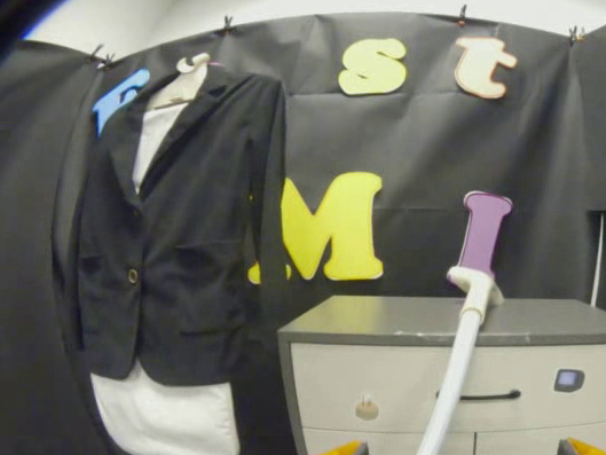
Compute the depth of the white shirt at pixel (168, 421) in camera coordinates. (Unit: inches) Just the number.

22.0

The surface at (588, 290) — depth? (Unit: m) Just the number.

0.740

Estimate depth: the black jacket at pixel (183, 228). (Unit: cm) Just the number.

60.8

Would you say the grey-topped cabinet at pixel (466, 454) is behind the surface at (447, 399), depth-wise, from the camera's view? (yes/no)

yes

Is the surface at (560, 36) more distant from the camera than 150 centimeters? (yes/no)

no

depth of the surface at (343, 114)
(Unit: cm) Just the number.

101.5

